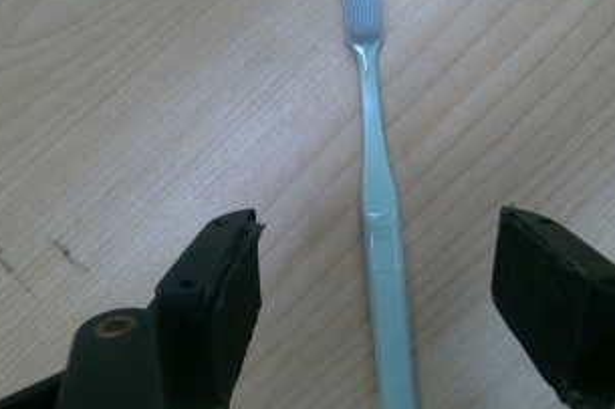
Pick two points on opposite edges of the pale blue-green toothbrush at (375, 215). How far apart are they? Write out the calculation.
Physical span ~ 1.2 cm
Opposite edges: (363, 217), (397, 214)
Apparent span = sqrt((397 - 363)**2 + (217 - 214)**2) = 34 px
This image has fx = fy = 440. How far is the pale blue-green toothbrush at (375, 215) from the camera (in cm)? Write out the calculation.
Distance = focal length * physical span / apparent span = 440 * 1.2 / 34 = 15.5 cm
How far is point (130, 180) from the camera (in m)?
0.154
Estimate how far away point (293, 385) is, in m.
0.161
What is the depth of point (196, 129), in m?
0.151
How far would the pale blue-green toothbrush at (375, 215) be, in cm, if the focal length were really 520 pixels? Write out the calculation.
Distance = focal length * physical span / apparent span = 520 * 1.2 / 34 = 18.4 cm
